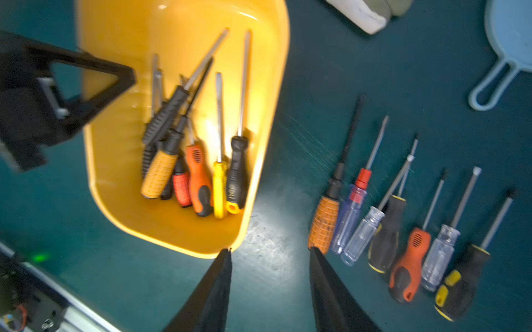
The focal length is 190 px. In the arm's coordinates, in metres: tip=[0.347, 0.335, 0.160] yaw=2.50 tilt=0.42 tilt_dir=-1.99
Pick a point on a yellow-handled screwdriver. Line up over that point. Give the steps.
Yellow-handled screwdriver: at (220, 165)
Where the gripper would land: (276, 197)
Offset right in the picture: about -0.066 m
Offset up in the picture: about 0.040 m
Picture right, in the arm's axes = (cos(yaw), sin(yaw)) = (cos(2.50), sin(2.50)) = (-0.801, 0.598)
Picture up, in the arm's axes = (-sin(yaw), cos(yaw)) = (-0.598, -0.801)
Move = offset right * picture right + offset up * picture up = -0.066 * (-0.801, 0.598) + 0.040 * (-0.598, -0.801) = (0.029, -0.072) m
New position = tip + move = (0.347, 0.335) + (0.029, -0.072) = (0.376, 0.263) m
Length of the move = sqrt(0.029^2 + (-0.072)^2) = 0.078 m
Lined up already (within 0.02 m)? 0.078 >= 0.02, so no
